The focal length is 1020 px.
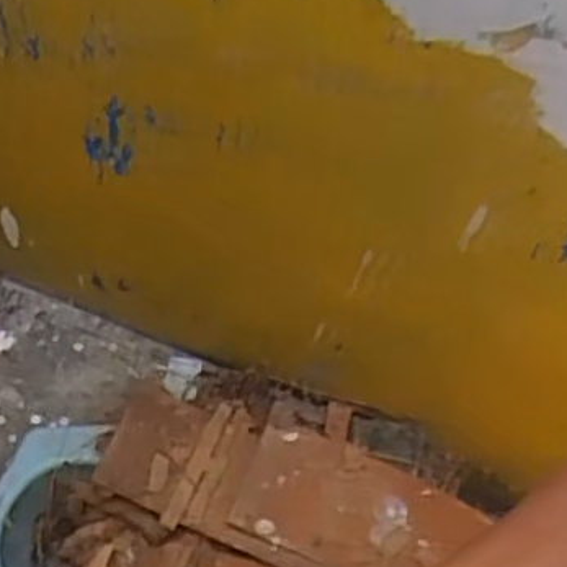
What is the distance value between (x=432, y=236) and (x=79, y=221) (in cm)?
47.5

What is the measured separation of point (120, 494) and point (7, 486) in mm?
156

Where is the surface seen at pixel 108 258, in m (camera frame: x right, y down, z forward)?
(-0.238, -0.033, 1.390)

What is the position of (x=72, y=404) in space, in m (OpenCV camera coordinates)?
(-0.305, 0.174, 1.453)

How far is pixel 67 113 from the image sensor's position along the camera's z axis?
1183mm

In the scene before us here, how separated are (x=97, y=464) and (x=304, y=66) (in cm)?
63.1

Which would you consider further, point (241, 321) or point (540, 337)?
point (241, 321)

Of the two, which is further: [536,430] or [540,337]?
[536,430]

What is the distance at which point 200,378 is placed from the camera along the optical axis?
1.481 m

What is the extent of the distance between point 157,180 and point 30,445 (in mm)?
418

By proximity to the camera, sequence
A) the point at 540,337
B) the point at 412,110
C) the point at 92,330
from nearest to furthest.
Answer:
the point at 412,110, the point at 540,337, the point at 92,330

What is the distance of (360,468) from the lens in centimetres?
138.5

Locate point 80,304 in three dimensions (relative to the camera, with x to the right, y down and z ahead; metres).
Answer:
(-0.300, 0.031, 1.502)

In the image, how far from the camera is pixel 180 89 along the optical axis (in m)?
1.093

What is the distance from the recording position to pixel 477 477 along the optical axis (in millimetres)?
1442

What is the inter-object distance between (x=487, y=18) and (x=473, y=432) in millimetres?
626

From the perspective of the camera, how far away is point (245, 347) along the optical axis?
4.699 feet

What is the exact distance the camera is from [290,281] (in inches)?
51.37

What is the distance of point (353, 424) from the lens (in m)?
1.451

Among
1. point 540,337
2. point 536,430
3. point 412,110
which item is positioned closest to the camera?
point 412,110

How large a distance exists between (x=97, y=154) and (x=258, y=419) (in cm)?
44.3

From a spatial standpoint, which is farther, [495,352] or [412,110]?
[495,352]

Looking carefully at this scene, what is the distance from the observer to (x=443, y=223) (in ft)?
3.681
